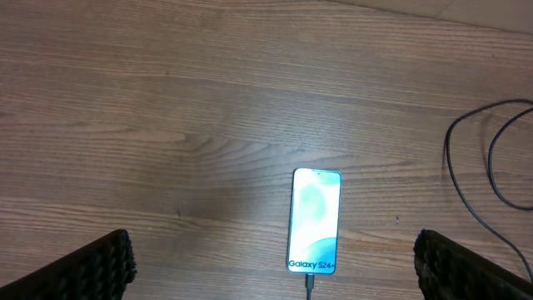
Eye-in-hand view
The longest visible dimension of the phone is 6.2 inches.
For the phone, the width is 3.0 inches.
